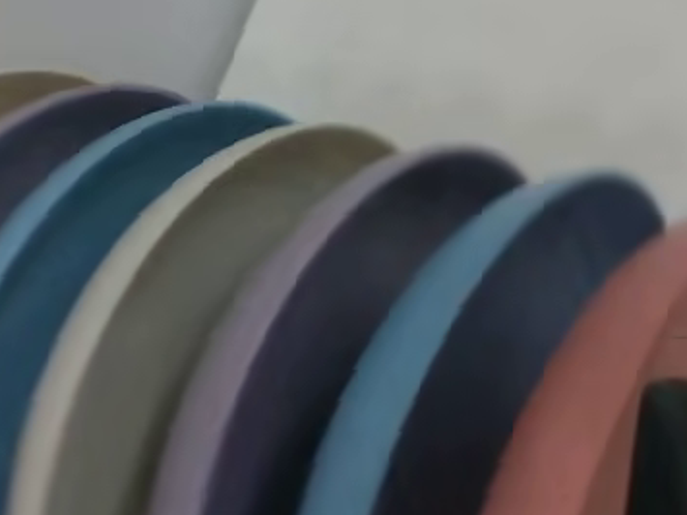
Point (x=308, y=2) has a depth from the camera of 532 millimeters.
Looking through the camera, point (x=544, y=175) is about 464 millimeters away.
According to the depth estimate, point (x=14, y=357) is 262 millimeters from the camera.
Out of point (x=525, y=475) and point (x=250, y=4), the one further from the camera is point (x=250, y=4).
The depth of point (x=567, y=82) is 476 millimeters.
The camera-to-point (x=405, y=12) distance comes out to 514 millimeters.
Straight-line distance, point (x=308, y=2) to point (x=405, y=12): 47 millimeters.
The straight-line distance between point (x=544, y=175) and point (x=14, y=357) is 258 millimeters.
